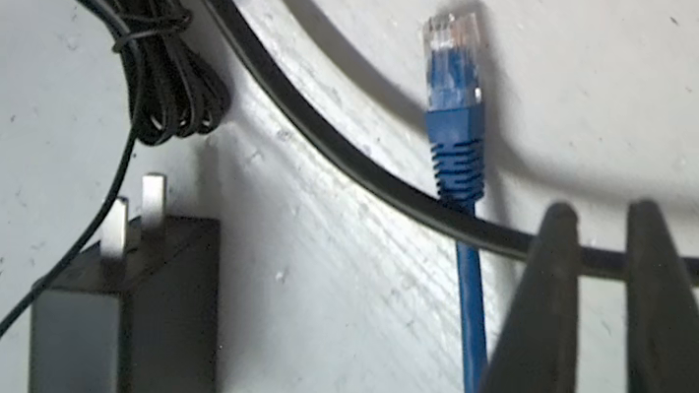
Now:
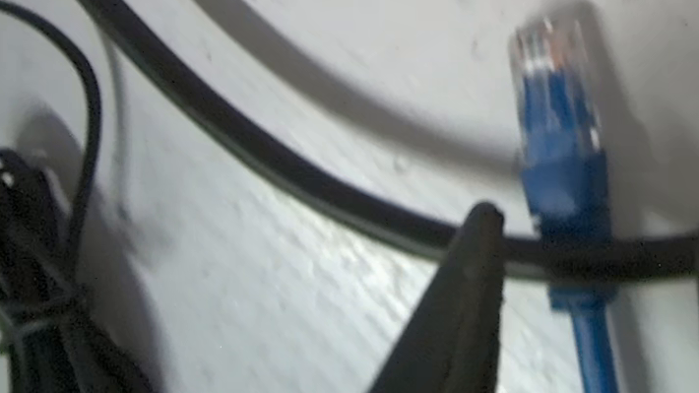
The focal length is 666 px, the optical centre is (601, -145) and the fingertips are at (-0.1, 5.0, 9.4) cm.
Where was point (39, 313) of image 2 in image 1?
[149, 25]
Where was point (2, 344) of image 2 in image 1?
[117, 45]
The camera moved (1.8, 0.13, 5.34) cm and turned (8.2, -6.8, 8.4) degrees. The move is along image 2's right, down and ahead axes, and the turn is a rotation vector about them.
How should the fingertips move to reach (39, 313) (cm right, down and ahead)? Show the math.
Match in image 1: (149, 25)
Lens distortion: small
Corrected for the turn = (149, 25) rotated by (-8.2, 6.8, -8.4) degrees = (271, 174)
Disparity in x = 271 - 39 = 232 px
Pixels from centre = 271 - 601 = -330 px
Depth = (focal length * move right - pixels from centre * move ahead) / disparity = (666 * 1.8 - (-330) * 5.34) / 232 = (1198.8 - (-1762.2)) / 232 = 2961 / 232 = 12.8 cm
Right of the camera: about -10.9 cm
Down from the camera: about 8.3 cm
From the fingertips = (right, down, depth) - fingertips = (-10.9, 8.3, 12.8) - (-0.1, 5.0, 9.4) = (-10.8, 3.3, 3.4) cm
Between the fingers? no
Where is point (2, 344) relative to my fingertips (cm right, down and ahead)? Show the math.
Match in image 1: (117, 45)
Lens distortion: small
Corrected for the turn = (117, 45) rotated by (-8.2, 6.8, -8.4) degrees = (243, 198)
Disparity in x = 243 - 2 = 241 px
Pixels from centre = 243 - 601 = -358 px
Depth = (focal length * move right - pixels from centre * move ahead) / disparity = (666 * 1.8 - (-358) * 5.34) / 241 = (1198.8 - (-1911.72)) / 241 = 3110.52 / 241 = 12.9 cm
Right of the camera: about -11.7 cm
Down from the camera: about 8.9 cm
From the fingertips = (right, down, depth) - fingertips = (-11.7, 8.9, 12.9) - (-0.1, 5.0, 9.4) = (-11.6, 3.9, 3.5) cm
Between the fingers? no
